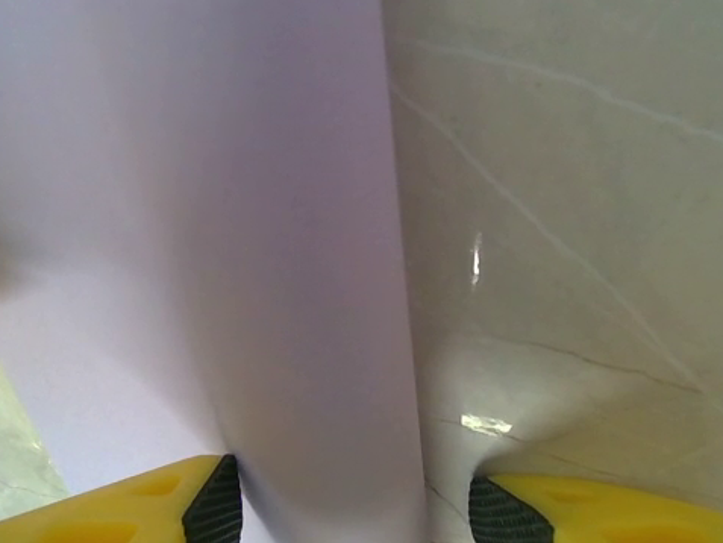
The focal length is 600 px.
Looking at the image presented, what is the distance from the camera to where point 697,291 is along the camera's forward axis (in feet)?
0.200

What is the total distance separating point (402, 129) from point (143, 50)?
3.1 centimetres

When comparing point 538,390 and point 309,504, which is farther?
point 309,504

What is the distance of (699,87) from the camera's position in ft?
0.166

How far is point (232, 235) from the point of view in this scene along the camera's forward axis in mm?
77

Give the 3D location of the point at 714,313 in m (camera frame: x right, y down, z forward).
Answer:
(0.037, 0.004, 0.062)

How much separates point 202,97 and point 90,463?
0.093m

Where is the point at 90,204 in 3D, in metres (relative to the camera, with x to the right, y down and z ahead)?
(-0.038, -0.010, 0.083)

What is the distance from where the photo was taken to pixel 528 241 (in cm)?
6.4

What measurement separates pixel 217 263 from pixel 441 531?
0.058 meters

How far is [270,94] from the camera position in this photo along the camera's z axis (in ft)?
0.209

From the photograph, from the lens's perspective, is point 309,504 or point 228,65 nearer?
point 228,65

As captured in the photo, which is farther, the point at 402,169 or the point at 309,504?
the point at 309,504

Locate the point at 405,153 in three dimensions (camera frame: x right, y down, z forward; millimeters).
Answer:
(5, -12, 62)

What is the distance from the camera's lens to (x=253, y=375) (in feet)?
0.295

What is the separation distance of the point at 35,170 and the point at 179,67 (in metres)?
0.032

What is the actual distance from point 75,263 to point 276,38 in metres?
0.053

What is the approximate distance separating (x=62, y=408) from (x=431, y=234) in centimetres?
8.9

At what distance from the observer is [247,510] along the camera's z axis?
0.372 ft

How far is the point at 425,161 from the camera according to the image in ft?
0.205

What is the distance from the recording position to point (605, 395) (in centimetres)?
7.2
